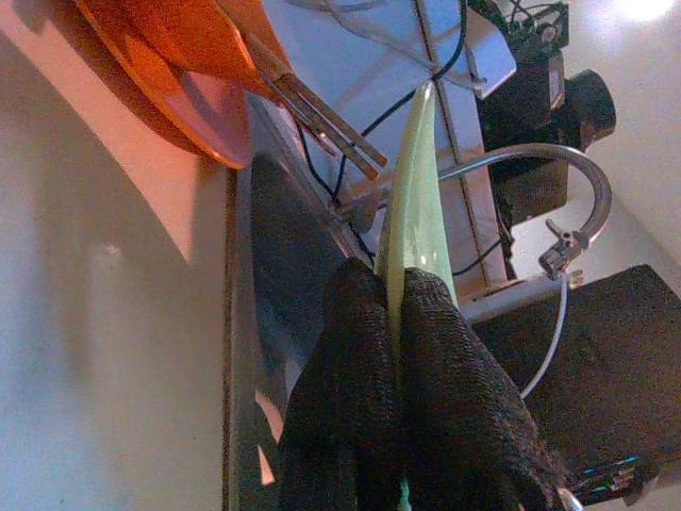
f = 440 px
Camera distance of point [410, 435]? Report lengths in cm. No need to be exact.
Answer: about 7 centimeters
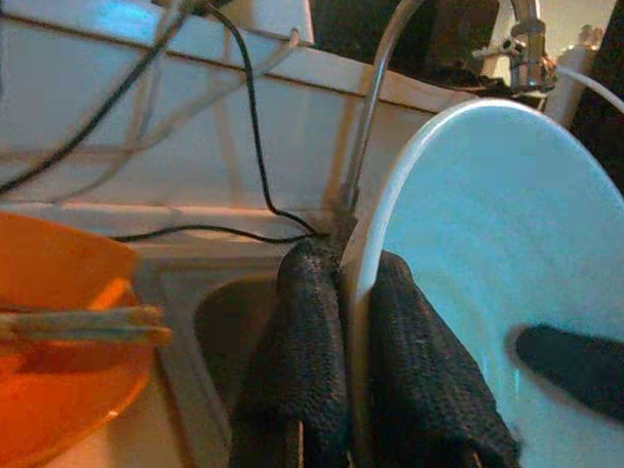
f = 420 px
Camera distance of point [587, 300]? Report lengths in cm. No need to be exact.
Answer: about 17 centimeters
